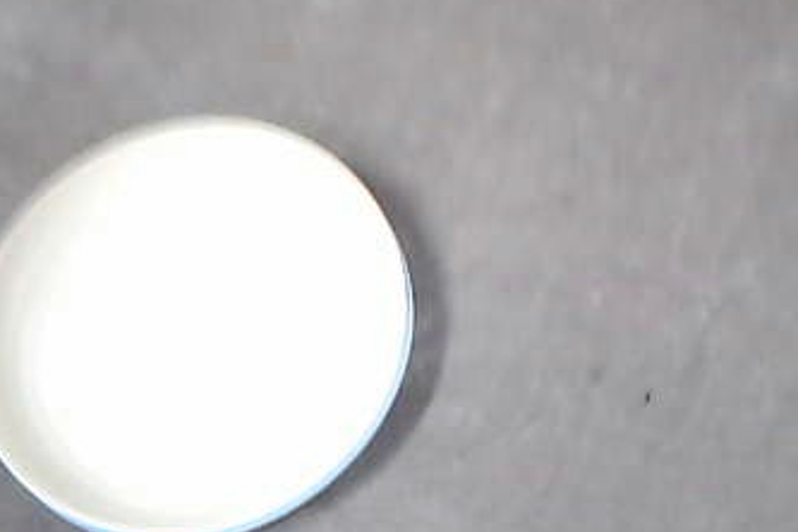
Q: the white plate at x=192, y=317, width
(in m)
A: That'd be about 0.202 meters.
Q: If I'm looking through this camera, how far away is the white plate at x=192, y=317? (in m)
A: Somewhere near 0.510 meters.
